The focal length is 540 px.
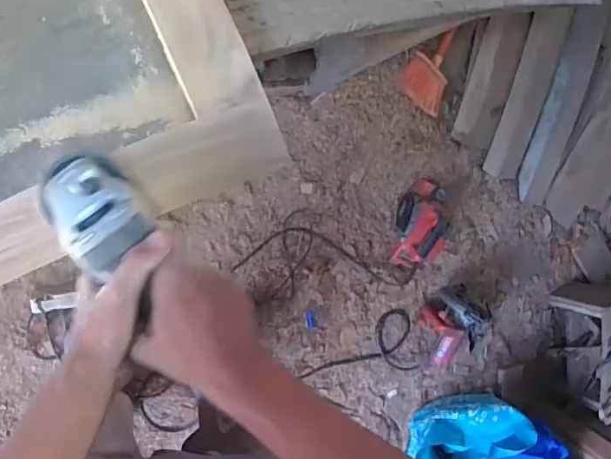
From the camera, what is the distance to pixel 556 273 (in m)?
1.852

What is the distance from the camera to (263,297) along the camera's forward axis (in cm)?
140.8

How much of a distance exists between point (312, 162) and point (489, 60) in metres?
0.671

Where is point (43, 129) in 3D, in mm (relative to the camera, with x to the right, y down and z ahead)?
(-252, -111, 485)

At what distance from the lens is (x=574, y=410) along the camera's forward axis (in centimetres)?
176.7

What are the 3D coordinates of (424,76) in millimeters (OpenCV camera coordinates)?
(359, -446, 1476)

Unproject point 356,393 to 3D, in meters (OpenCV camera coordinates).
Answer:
(0.159, 0.467, 1.513)

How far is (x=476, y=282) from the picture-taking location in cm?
169.4

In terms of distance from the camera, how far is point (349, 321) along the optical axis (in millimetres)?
1511

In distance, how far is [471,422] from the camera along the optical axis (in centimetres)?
142.5

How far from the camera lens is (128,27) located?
0.514 m

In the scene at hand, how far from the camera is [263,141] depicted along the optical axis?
1.807ft

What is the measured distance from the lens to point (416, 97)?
147.8 centimetres

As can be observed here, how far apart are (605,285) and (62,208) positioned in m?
2.085
